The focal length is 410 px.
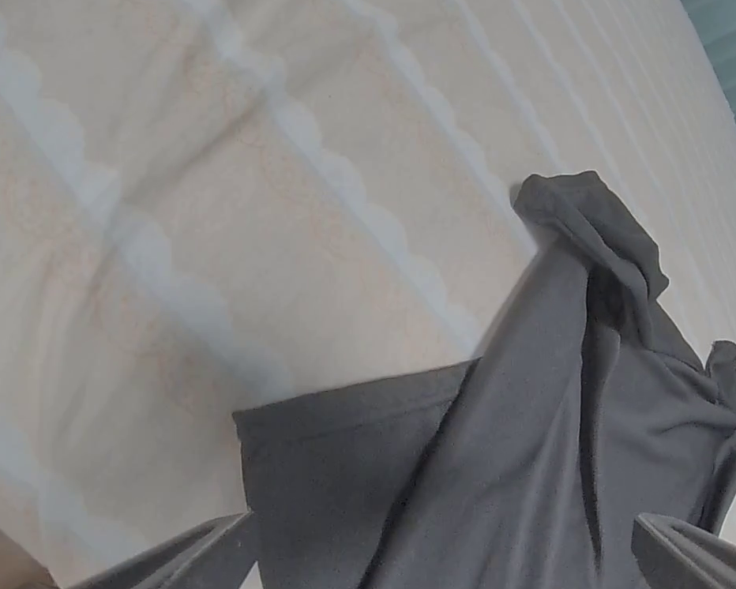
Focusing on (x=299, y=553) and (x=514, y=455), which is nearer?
(x=299, y=553)

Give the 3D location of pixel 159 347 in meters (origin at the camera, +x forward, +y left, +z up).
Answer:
(0.125, 0.067, -0.016)

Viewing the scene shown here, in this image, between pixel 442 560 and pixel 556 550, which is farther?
pixel 556 550

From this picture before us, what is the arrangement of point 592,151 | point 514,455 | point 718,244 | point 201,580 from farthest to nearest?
point 718,244 > point 592,151 > point 514,455 > point 201,580

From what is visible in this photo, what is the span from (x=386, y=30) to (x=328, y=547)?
0.234 metres

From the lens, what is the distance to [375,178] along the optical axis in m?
0.176

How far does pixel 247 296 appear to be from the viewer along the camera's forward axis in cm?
14.2

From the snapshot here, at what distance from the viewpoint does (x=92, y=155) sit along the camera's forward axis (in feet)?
0.403

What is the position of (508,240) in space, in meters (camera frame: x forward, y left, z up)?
(0.212, -0.075, 0.030)

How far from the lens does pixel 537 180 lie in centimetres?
21.0

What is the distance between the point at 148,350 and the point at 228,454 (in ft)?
0.137

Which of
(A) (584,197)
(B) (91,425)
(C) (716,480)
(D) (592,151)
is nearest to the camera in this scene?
(B) (91,425)

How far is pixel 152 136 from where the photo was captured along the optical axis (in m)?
0.133

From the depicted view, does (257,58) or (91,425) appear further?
(257,58)

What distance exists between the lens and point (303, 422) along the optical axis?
13.7 centimetres

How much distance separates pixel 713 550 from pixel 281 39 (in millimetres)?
220

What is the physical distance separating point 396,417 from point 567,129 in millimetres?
243

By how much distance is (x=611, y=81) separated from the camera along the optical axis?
330 millimetres

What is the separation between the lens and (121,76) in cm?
12.9

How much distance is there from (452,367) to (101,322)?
0.443ft

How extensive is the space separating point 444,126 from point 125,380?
0.180 m

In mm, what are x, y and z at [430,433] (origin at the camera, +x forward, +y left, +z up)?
(162, -25, -57)

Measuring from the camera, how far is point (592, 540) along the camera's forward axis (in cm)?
21.0
